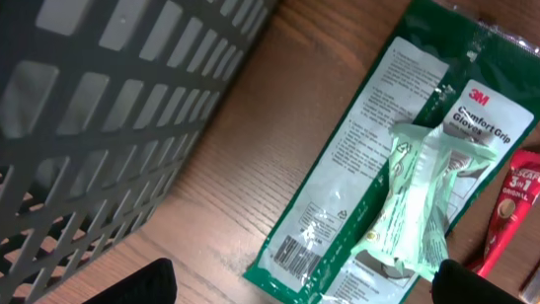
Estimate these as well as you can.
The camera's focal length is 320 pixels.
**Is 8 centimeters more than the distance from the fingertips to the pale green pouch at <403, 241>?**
No

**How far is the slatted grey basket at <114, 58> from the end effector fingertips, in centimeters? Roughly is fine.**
It measures 10 centimeters.

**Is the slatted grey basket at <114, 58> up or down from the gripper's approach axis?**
Shift up.

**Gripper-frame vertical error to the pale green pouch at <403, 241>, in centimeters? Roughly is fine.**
Move the gripper 9 centimeters down.

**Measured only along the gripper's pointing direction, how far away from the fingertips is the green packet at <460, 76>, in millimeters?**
194 millimeters forward.

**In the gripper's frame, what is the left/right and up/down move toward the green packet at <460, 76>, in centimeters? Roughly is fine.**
Shift 13 centimeters to the right and 2 centimeters up.

